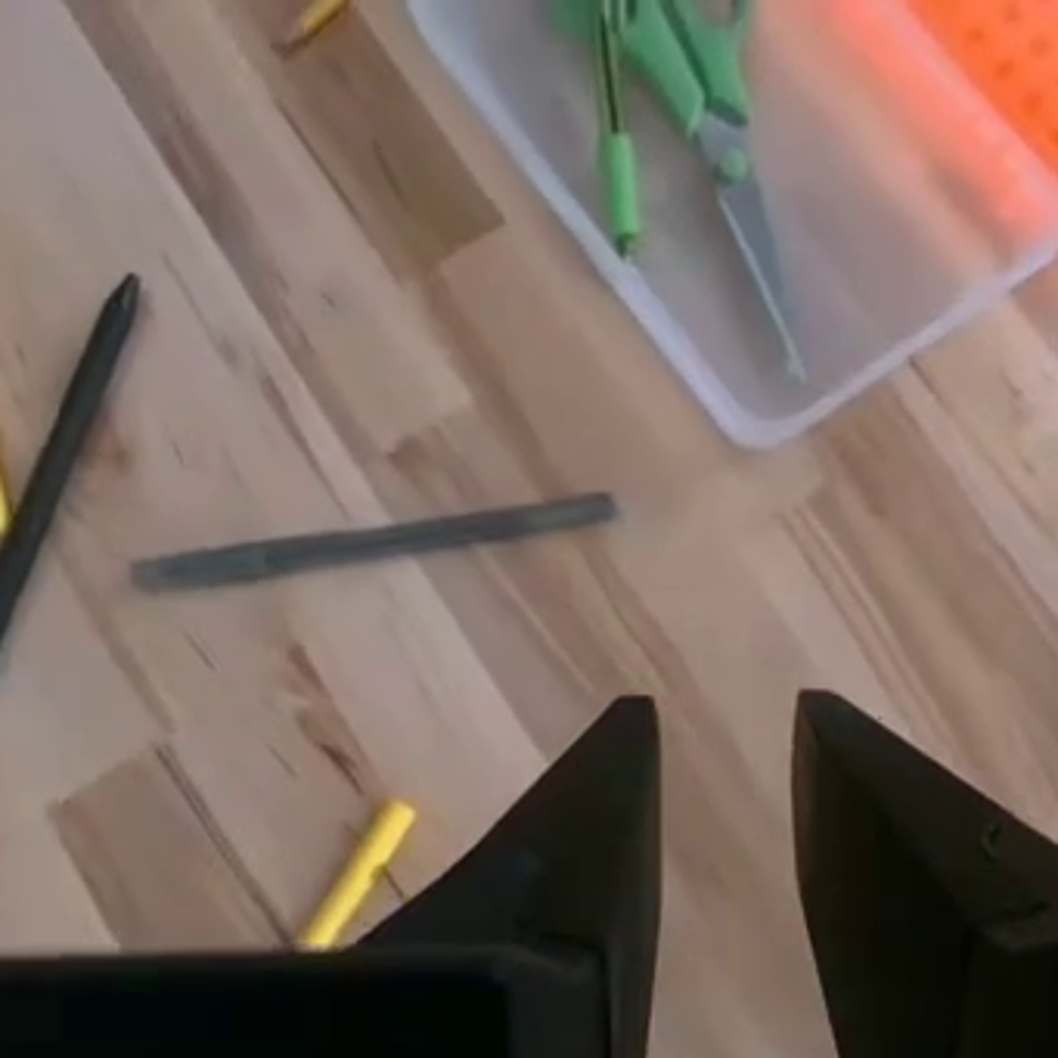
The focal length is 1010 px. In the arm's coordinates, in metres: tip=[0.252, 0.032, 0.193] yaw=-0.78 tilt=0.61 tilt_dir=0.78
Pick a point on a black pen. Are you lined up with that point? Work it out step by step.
Black pen: pixel (1, 578)
Spot straight below the gripper: (653, 786)
Offset right in the picture ≈ -0.200 m
Offset up in the picture ≈ 0.060 m
Picture right, in the arm's axes = (cos(yaw), sin(yaw)) = (cos(-0.78), sin(-0.78)) = (0.711, -0.703)
Picture up, in the arm's axes = (-sin(yaw), cos(yaw)) = (0.703, 0.711)
Move = offset right · picture right + offset up · picture up = -0.200 · (0.711, -0.703) + 0.060 · (0.703, 0.711) = (-0.100, 0.183) m
Goal = tip + move = (0.252, 0.032) + (-0.100, 0.183) = (0.152, 0.215) m
Distance to move = √((-0.100)² + 0.183²) = 0.209 m
Lined up (within 0.02 m)? 0.209 ≥ 0.02, so no
